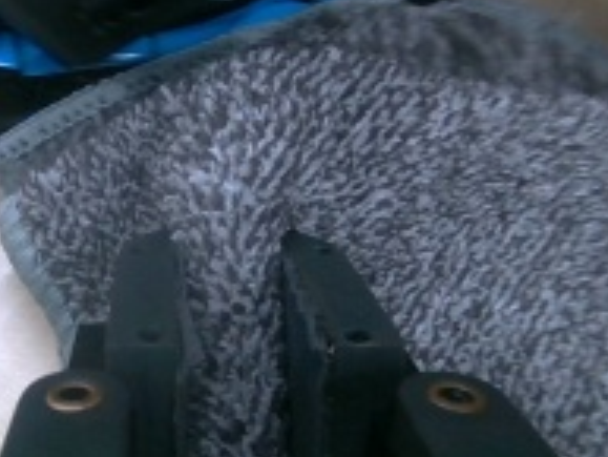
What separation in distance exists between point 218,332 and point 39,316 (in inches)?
1.97

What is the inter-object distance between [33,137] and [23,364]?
4.3 centimetres

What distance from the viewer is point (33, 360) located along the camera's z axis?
12.0cm

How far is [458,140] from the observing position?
13.2 cm

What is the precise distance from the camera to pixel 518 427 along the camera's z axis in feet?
0.23

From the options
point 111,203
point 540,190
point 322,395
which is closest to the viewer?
point 322,395

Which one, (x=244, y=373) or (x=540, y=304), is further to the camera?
(x=540, y=304)

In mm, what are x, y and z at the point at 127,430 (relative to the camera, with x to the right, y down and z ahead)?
(-17, 19, 64)

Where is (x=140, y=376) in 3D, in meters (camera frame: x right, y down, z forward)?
(-0.018, 0.016, 0.073)

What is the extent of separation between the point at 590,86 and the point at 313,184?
0.07 metres

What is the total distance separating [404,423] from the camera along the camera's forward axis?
72 mm

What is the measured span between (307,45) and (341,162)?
2.1 cm

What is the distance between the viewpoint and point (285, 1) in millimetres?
128

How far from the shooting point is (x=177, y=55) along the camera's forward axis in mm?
118

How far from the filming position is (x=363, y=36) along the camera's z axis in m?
0.13

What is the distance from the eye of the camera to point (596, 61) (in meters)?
0.15

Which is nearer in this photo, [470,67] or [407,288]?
[407,288]
